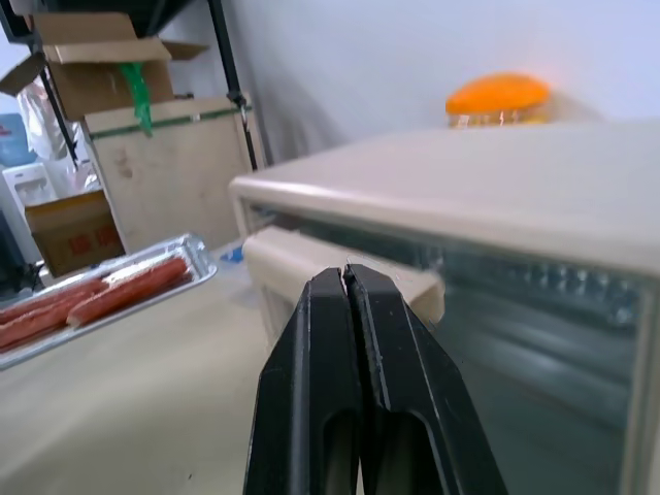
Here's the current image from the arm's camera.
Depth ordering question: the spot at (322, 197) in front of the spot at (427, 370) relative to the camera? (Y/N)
N
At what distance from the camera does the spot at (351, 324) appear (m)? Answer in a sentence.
The distance from the camera to the spot at (351, 324) comes out to 0.071 metres.
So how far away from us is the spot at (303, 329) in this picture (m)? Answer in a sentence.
From where the picture was taken, the spot at (303, 329) is about 0.070 metres away.
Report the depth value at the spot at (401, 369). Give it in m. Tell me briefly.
The spot at (401, 369) sits 0.062 metres from the camera.
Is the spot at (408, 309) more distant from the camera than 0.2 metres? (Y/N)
N
